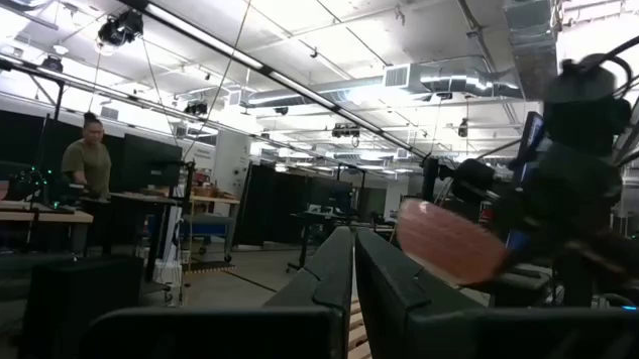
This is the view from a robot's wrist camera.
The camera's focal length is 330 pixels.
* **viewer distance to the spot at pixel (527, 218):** 0.32 m
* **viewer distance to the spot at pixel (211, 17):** 3.67 m
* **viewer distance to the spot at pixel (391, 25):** 3.55 m
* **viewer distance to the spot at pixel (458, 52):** 3.85 m
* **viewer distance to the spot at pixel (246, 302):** 3.43 m
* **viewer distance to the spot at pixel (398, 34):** 3.68 m
